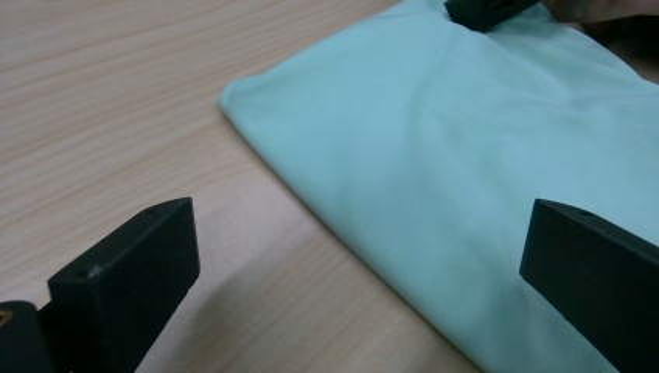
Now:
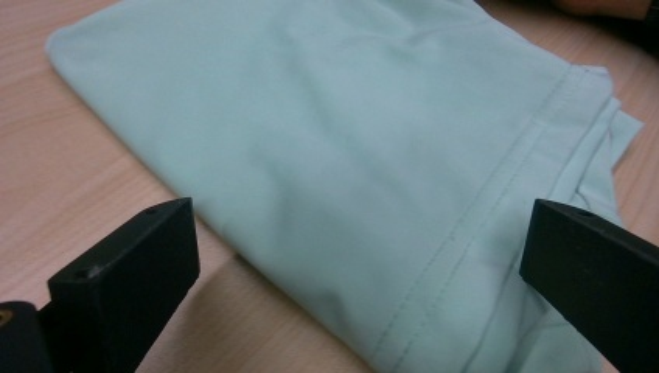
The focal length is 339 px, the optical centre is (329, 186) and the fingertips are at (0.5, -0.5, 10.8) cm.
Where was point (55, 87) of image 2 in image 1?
[229, 140]
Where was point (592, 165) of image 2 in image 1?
out of view
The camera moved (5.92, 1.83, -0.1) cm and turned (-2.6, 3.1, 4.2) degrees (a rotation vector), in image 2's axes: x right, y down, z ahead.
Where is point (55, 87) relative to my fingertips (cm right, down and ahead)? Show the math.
In image 1: (229, 140)
Lens distortion: small
Without the rotation = (229, 140) rotated by (2.6, -3.1, -4.2) degrees = (204, 132)
Shift in x = 204 - 55 = 149 px
Pixels from centre = 204 - 329 = -125 px
Depth = (focal length × move right - pixels from centre × move ahead) / shift = (339 × 5.92 - (-125) × (-0.1)) / 149 = (2006.88 - 12.5) / 149 = 1994.38 / 149 = 13.4 cm
Right of the camera ≈ -11.0 cm
Down from the camera ≈ -4.0 cm
From the fingertips = (right, down, depth) - fingertips = (-11.0, -4.0, 13.4) - (0.5, -0.5, 10.8) = (-11.5, -3.5, 2.6) cm
Between the fingers? no
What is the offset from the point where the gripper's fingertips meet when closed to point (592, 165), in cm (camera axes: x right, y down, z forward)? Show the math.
In image 1: out of view, so can't triangulate
Depth ≈ 13.5 cm
Right of the camera = (x - centre x) × depth / focal length = (592 - 329) × 13.5 / 339 = 10.5 cm
Down from the camera = (y - centre y) × depth / focal length = (165 - 186) × 13.5 / 339 = -0.8 cm
From the fingertips = (right, down, depth) - fingertips = (10.5, -0.8, 13.5) - (0.5, -0.5, 10.8) = (10.0, -0.3, 2.7) cm
Between the fingers? no
